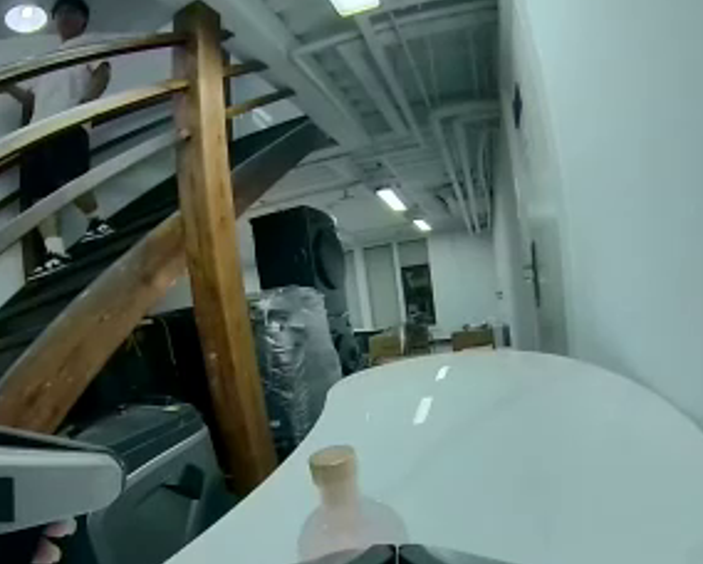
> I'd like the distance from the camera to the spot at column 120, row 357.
1522 mm
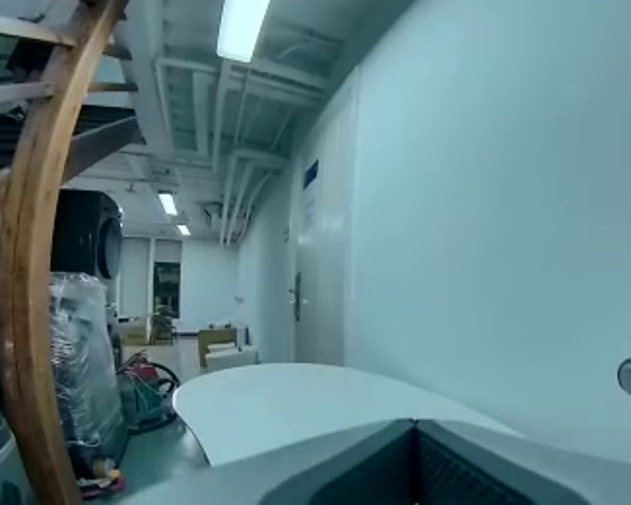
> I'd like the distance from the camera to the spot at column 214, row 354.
3714 mm
